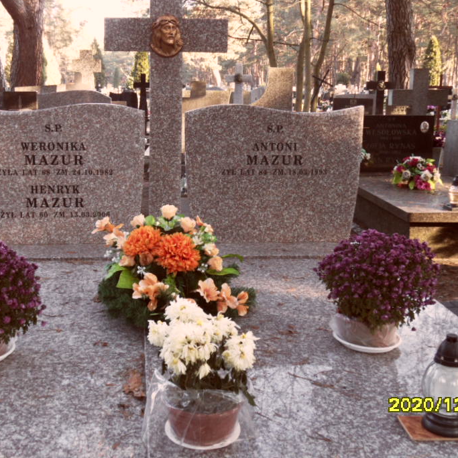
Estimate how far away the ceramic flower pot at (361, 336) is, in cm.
203.7
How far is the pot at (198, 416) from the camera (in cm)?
155.1
